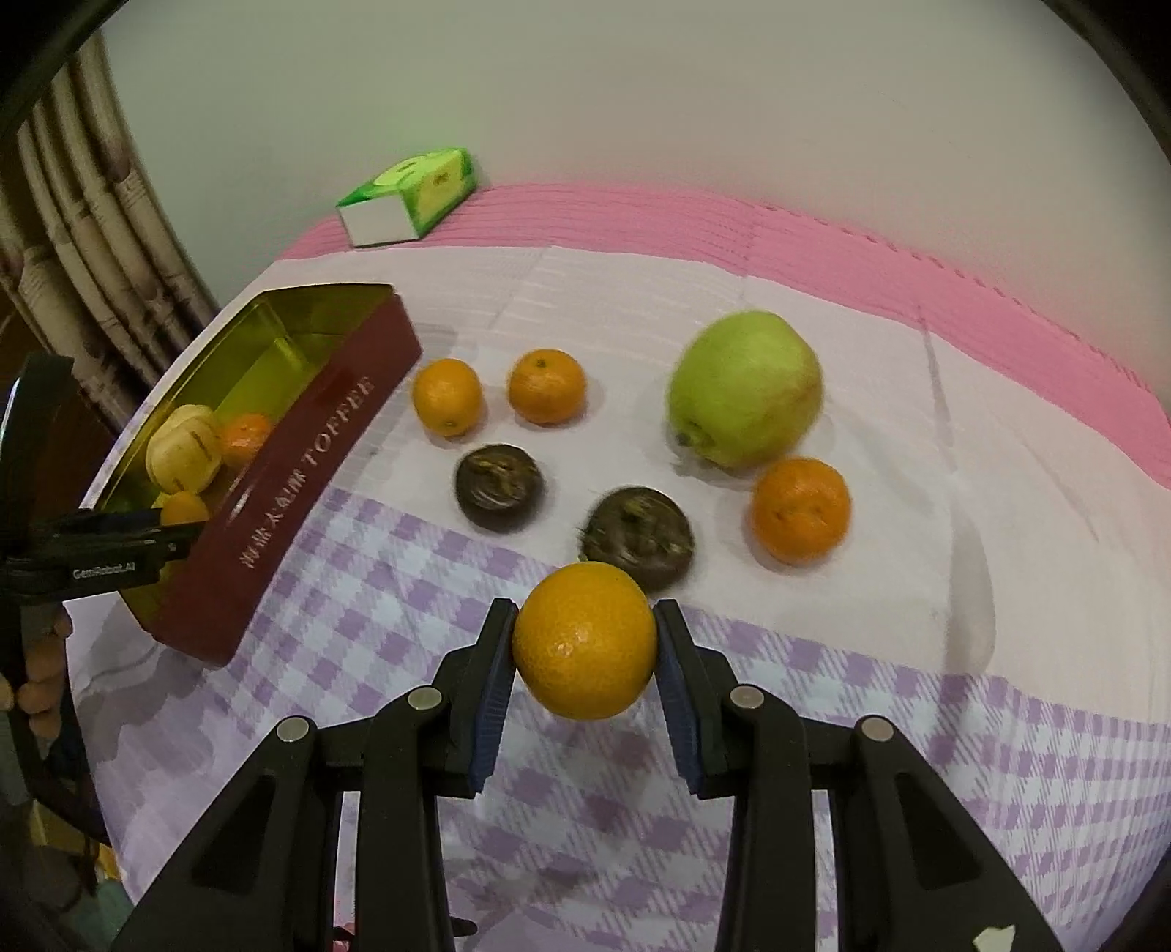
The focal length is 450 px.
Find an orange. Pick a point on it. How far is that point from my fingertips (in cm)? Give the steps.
Where the fingertips would meet: pixel (586, 621), depth ≈ 12.9 cm
Orange: pixel (583, 650), depth ≈ 9.5 cm
Forward = object depth - fingertip depth = 9.5 - 12.9 = -3.4 cm
Right of the fingertips ≈ -0.1 cm
Down from the fingertips ≈ -0.3 cm
Total distance = √(forward² + right² + down²) = √((-3.4)² + (-0.1)² + (-0.3)²) = 3.4 cm
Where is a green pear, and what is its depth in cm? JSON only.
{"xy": [743, 388], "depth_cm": 15.6}
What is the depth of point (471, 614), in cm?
17.1
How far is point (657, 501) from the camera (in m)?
0.17
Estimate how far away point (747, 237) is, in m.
0.31
